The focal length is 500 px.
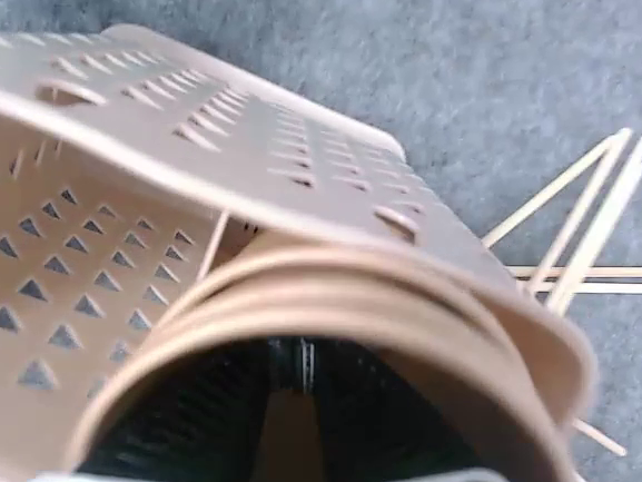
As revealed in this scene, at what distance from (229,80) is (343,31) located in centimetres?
6.0

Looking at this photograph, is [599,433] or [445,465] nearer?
[445,465]

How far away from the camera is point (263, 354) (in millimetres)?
119

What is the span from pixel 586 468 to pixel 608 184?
0.585 ft

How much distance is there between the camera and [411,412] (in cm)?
9.5

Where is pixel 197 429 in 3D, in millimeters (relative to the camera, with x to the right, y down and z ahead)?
(-22, 34, 92)

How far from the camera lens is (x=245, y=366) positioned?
113 millimetres

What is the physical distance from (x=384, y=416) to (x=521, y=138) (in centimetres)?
21.8

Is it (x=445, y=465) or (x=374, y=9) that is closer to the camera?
(x=445, y=465)

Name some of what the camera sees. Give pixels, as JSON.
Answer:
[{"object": "nested brown paper cups", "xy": [332, 282]}, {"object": "beige perforated plastic basket", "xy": [187, 135]}]

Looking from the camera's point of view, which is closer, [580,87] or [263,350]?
[263,350]

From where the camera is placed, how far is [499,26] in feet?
0.850

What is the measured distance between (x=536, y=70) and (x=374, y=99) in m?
0.090

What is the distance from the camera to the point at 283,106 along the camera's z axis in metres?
0.240

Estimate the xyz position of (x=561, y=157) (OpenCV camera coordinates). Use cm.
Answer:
(13.1, -4.5, 27.8)

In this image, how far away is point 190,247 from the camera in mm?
235

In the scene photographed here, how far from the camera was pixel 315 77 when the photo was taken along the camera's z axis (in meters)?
0.244

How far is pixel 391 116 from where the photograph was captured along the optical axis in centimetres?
25.4
